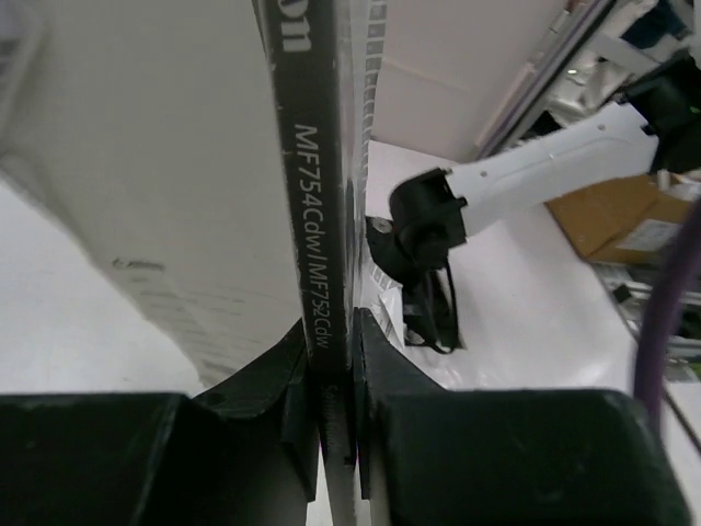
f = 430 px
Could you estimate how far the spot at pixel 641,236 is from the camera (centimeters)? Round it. 73
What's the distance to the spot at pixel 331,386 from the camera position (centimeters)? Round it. 10
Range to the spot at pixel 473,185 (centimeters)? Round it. 43
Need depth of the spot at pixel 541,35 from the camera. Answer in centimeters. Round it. 66
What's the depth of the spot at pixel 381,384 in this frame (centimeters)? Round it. 8
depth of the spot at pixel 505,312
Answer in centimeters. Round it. 60
